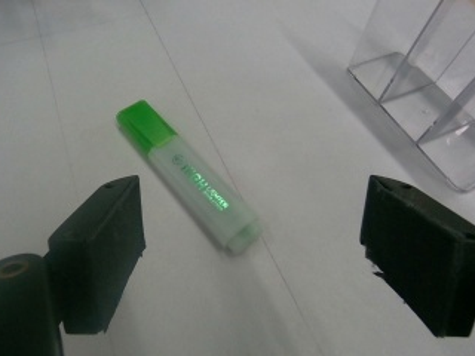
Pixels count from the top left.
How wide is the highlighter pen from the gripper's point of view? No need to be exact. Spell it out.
One inch
